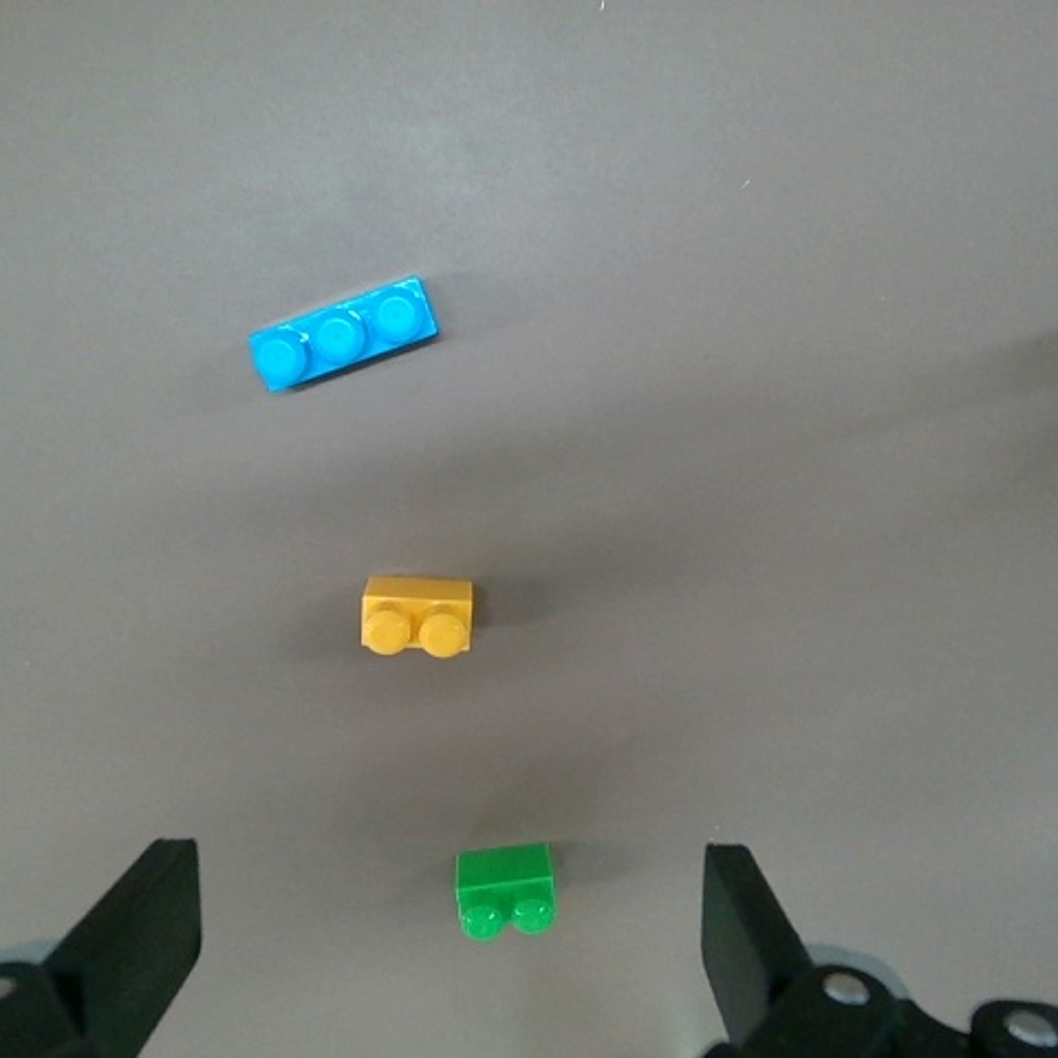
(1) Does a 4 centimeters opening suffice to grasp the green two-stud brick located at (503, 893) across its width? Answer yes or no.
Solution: no
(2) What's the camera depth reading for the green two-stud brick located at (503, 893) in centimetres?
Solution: Roughly 53.7 centimeters.
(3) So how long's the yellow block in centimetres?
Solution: About 6.4 centimeters, I think.
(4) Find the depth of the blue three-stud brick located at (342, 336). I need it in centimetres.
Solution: It's about 42.9 centimeters away.
